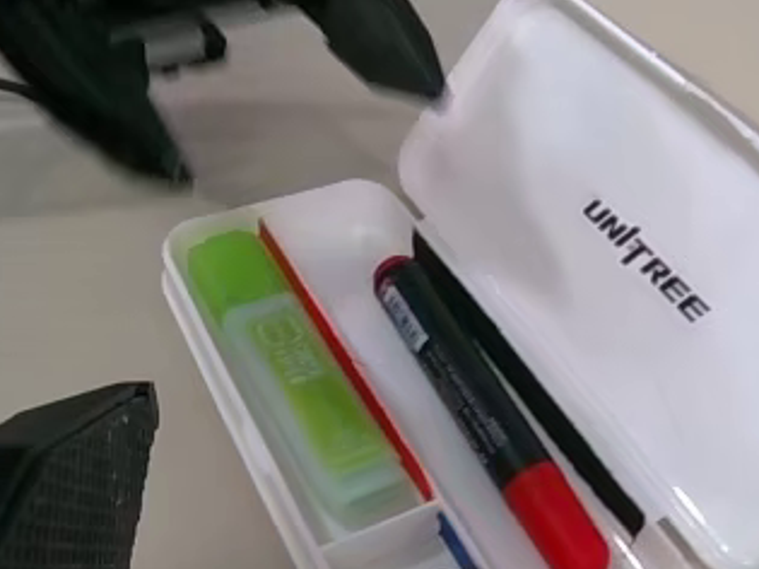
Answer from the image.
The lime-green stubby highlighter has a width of 3 cm.
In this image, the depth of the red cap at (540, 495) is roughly 26 cm.
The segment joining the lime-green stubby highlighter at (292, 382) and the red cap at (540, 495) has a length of 8 cm.
